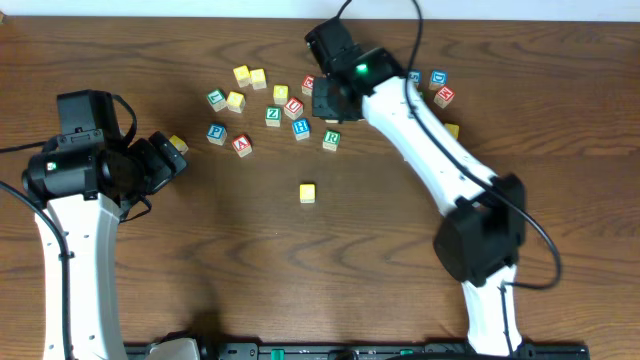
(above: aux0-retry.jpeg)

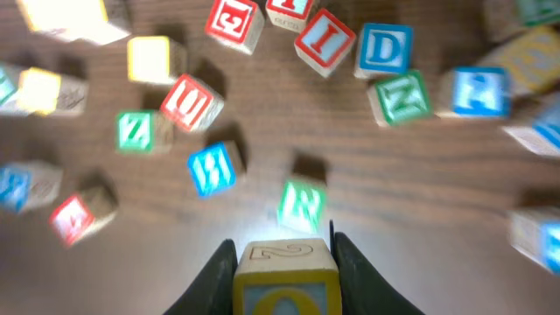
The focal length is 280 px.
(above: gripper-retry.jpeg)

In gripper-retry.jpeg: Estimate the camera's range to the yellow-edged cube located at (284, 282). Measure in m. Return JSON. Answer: {"result_m": 0.076}
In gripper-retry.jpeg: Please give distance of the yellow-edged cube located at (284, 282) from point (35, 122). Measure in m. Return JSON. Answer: {"result_m": 0.304}
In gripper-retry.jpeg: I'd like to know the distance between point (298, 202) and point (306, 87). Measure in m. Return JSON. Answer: {"result_m": 0.090}
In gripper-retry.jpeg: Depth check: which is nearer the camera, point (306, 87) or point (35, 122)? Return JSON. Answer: {"result": "point (306, 87)"}
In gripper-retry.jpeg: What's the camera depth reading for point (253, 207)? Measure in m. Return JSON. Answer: {"result_m": 0.239}
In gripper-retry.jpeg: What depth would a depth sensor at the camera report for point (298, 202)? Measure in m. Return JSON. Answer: {"result_m": 0.203}
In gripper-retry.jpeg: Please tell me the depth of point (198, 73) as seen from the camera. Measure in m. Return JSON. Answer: {"result_m": 0.236}
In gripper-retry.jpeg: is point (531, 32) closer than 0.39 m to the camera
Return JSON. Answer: {"result": true}
